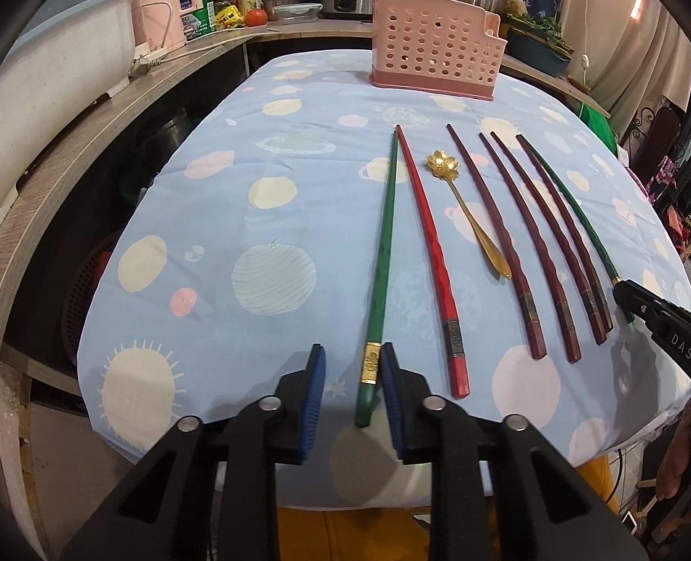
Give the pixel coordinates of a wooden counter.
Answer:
[81,158]

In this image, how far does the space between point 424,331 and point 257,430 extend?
96mm

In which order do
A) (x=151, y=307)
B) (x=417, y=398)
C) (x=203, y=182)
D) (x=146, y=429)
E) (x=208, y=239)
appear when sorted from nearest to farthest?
(x=417, y=398)
(x=146, y=429)
(x=151, y=307)
(x=208, y=239)
(x=203, y=182)

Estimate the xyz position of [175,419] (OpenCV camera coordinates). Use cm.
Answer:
(-8.7, 7.0, 10.7)

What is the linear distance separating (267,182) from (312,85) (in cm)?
22.1

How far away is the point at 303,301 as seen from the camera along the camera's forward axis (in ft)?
0.470

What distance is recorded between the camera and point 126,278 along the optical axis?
149mm

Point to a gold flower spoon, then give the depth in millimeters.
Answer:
(467, 203), 183 millimeters

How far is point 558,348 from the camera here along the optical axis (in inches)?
4.92

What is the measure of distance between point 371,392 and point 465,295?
7.5cm

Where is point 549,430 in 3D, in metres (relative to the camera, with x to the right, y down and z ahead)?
(0.109, 0.081, 0.102)

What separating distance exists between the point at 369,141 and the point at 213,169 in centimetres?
13.8

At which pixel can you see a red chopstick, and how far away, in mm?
(432, 238), 162 mm

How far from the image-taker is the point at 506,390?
0.117m

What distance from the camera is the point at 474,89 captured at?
0.959 ft

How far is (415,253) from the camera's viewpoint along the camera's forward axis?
15.9 cm

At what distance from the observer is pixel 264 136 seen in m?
0.229

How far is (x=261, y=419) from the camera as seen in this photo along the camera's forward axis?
0.226 ft

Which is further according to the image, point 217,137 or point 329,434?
point 217,137

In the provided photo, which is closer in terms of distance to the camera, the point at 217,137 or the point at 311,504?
the point at 311,504

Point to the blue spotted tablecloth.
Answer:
(283, 177)
